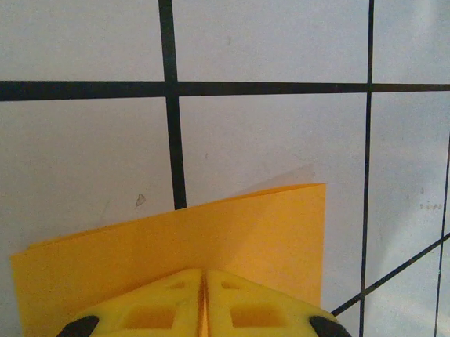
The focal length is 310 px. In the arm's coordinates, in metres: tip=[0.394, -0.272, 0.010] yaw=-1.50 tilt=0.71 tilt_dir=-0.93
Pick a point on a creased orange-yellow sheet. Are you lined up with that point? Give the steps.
Creased orange-yellow sheet: pixel (263, 237)
Going straight down, the gripper lands at: (200, 281)
Offset right in the picture ≈ 0.024 m
Offset up in the picture ≈ 0.010 m
Picture right, in the arm's axes = (cos(yaw), sin(yaw)) = (cos(-1.50), sin(-1.50)) = (0.071, -0.997)
Picture up, in the arm's axes = (-sin(yaw), cos(yaw)) = (0.997, 0.071)
Move = offset right × picture right + offset up × picture up = 0.024 × (0.071, -0.997) + 0.010 × (0.997, 0.071) = (0.012, -0.023) m
Target = tip + move = (0.394, -0.272) + (0.012, -0.023) = (0.406, -0.295) m
Length of the move = √(0.012² + (-0.023)²) = 0.026 m
Lined up (within 0.02 m)? 0.026 ≥ 0.02, so no
